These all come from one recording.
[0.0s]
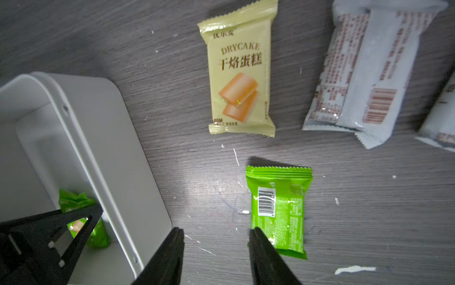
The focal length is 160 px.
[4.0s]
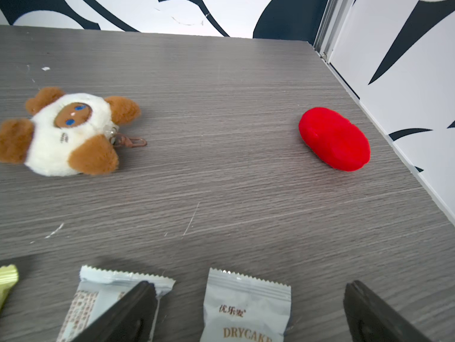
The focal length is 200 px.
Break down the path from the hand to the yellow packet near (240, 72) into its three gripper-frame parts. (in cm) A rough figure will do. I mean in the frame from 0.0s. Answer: right 1, then up 8, then forward 6
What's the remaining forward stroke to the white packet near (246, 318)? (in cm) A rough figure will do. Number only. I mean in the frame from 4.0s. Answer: 1
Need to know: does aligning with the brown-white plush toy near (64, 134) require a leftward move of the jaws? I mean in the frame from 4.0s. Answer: Yes.
